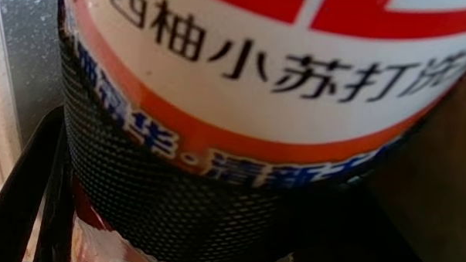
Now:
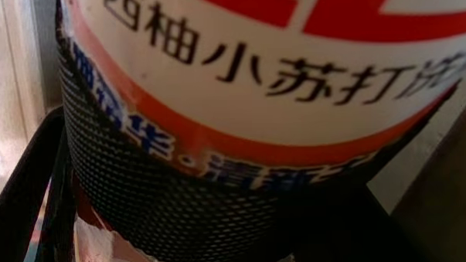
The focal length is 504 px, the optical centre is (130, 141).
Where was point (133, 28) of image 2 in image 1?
on the gripper
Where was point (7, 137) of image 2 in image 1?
out of view
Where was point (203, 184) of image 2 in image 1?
on the gripper
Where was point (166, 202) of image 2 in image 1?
on the gripper
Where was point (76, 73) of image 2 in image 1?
on the gripper
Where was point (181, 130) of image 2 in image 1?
on the gripper
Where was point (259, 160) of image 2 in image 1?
on the gripper
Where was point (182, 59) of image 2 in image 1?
on the gripper
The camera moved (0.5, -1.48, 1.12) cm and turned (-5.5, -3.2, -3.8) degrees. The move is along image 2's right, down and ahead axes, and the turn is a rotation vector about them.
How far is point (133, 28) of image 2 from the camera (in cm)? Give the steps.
In image 1: it moves with the camera, so can't triangulate
Depth ≈ 5.9 cm
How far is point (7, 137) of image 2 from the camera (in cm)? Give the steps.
In image 1: out of view, so can't triangulate
Depth ≈ 70.7 cm
